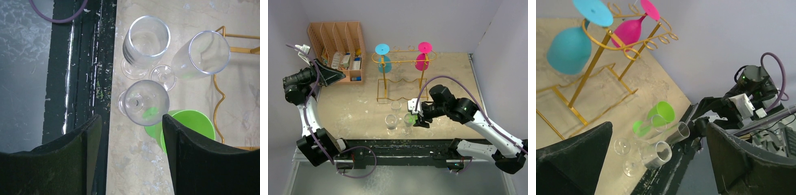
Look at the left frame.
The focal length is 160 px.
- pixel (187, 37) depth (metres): 0.409
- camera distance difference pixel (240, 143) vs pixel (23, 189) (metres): 0.367
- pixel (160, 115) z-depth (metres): 0.189
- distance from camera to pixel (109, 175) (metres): 0.383
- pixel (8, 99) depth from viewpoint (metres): 0.358
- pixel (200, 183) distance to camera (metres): 0.069
